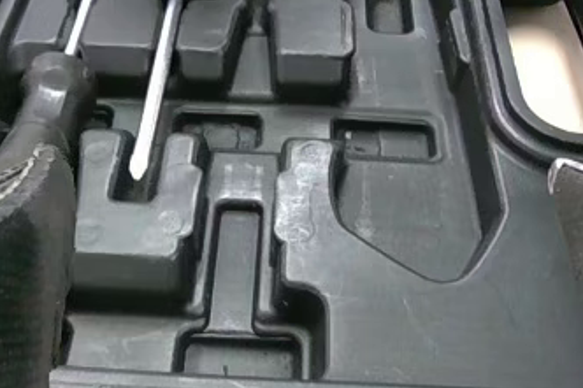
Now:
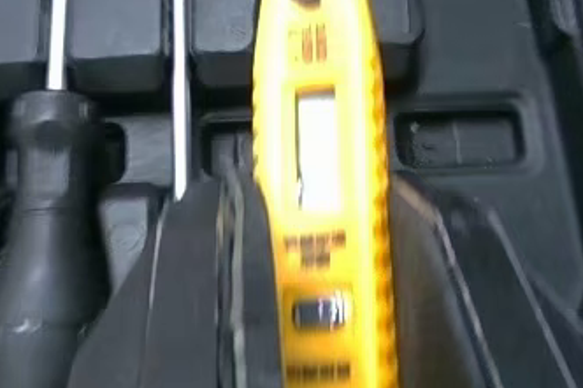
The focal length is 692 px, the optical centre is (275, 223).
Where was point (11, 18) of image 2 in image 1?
[43, 16]
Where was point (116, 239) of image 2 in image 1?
[91, 155]
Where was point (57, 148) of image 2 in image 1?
[57, 87]
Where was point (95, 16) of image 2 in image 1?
[108, 21]
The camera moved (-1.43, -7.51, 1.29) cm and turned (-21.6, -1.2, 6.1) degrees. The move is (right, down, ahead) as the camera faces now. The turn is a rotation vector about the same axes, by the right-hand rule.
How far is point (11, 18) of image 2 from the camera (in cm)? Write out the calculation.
Same point in image 1: (43, 16)
Lens distortion: small
Corrected for the turn = (43, 16) rotated by (21.6, 1.2, -6.1) degrees = (-28, -285)
Disparity in y = -285 − 18 = -303 px
Pixels from centre = -285 − 223 = -508 px
Depth = (focal length × move down − pixels from centre × move ahead) ÷ disparity = (692 × (-7.51) − (-508) × 1.29) ÷ (-303) = (-5196.92 − (-655.32)) ÷ (-303) = -4541.6 ÷ (-303) = 15.0 cm
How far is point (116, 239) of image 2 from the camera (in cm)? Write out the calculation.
Same point in image 1: (91, 155)
Lens distortion: small
Corrected for the turn = (91, 155) rotated by (21.6, 1.2, -6.1) degrees = (65, -108)
Disparity in y = -108 − 239 = -347 px
Pixels from centre = -108 − 223 = -331 px
Depth = (focal length × move down − pixels from centre × move ahead) ÷ disparity = (692 × (-7.51) − (-331) × 1.29) ÷ (-347) = (-5196.92 − (-426.99)) ÷ (-347) = -4769.93 ÷ (-347) = 13.7 cm
